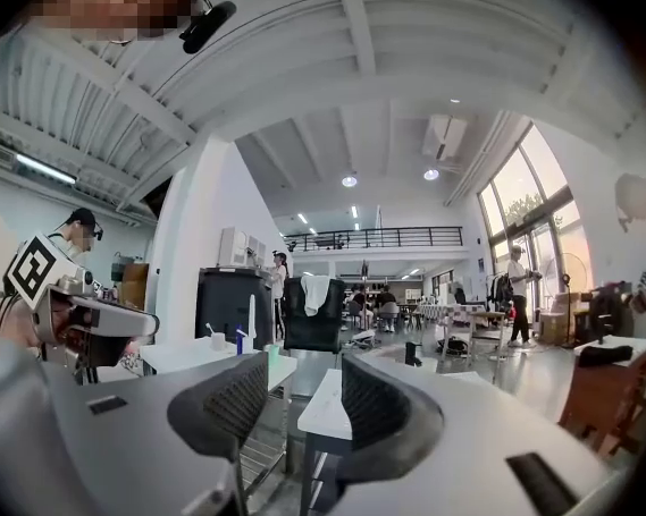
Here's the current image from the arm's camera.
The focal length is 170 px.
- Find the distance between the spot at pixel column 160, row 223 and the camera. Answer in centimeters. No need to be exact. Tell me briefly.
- About 143 cm.
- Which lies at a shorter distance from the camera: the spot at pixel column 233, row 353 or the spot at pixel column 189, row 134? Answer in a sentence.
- That's the spot at pixel column 233, row 353.
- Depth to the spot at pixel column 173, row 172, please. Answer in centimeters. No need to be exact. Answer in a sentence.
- It's 157 cm away.
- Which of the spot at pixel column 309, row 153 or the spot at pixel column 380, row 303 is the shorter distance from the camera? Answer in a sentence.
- It's the spot at pixel column 380, row 303.
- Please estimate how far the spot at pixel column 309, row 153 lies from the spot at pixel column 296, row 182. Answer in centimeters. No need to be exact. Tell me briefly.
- Close to 143 cm.
